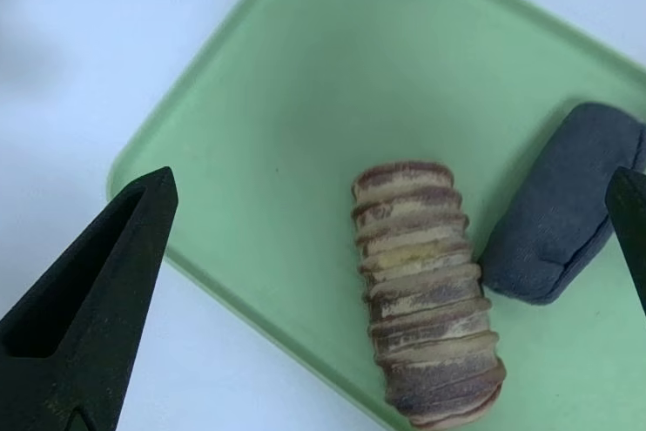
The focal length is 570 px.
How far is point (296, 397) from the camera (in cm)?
34.0
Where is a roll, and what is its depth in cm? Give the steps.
Position in the image: (422, 303)
Opposite edges: (392, 162), (454, 427)
Apparent size = √((454 − 392)² + (427 − 162)²) = 272 px
Real size ≈ 14.7 cm
Distance from the camera = focal length × real size ÷ apparent size = 570 × 14.7 ÷ 272 = 30.8 cm
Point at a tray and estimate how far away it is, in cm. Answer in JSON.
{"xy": [319, 67], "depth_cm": 37.8}
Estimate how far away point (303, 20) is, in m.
0.386
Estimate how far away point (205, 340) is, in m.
0.352
